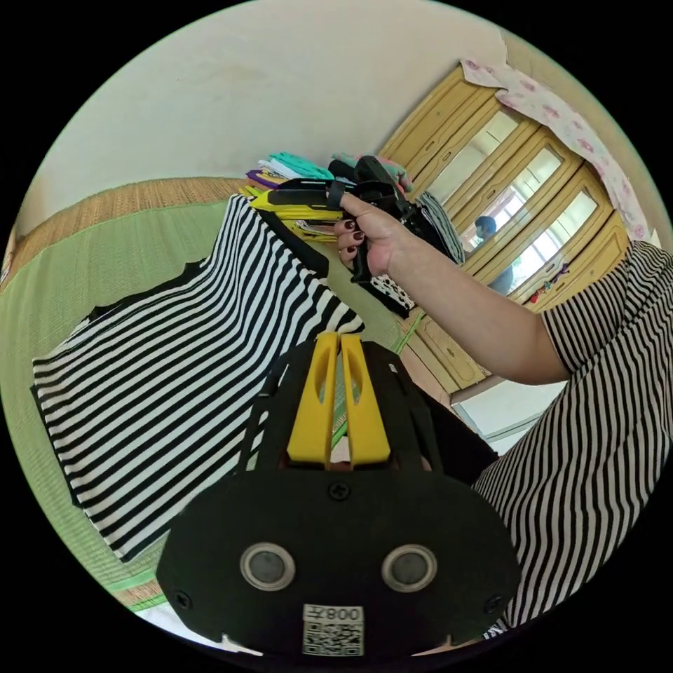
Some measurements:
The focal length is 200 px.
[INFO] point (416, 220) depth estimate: 907 millimeters.
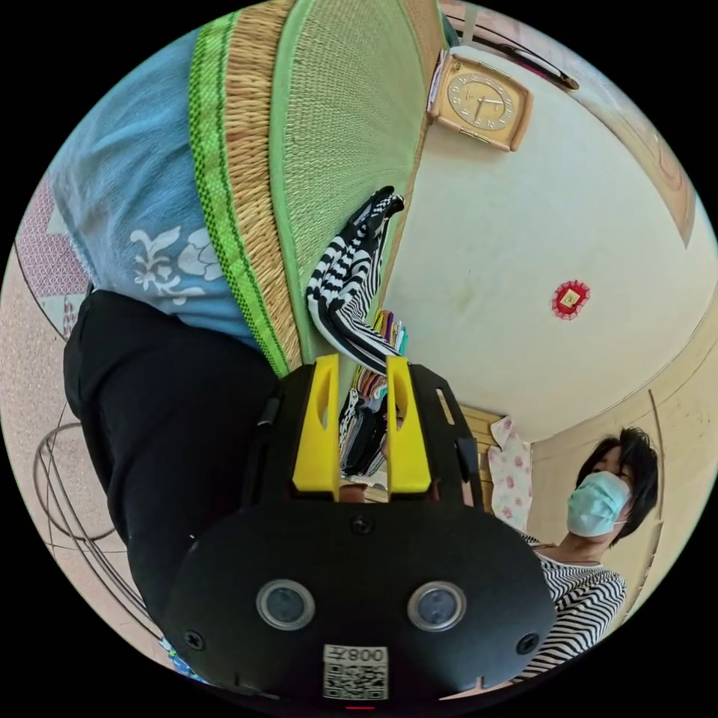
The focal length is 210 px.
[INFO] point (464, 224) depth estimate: 879 millimeters.
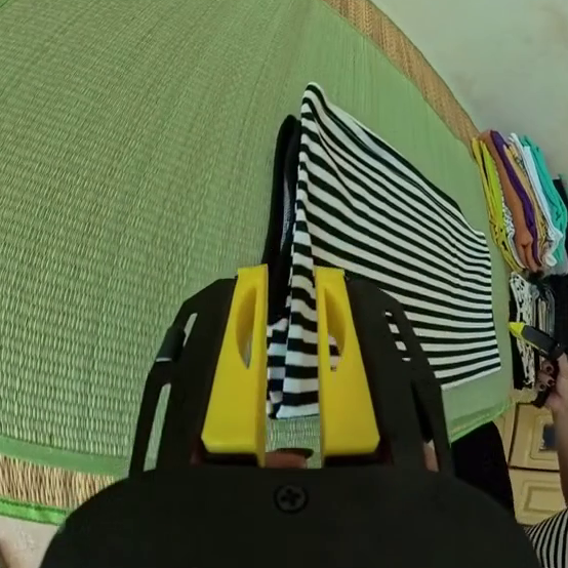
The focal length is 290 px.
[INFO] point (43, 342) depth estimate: 156 millimeters.
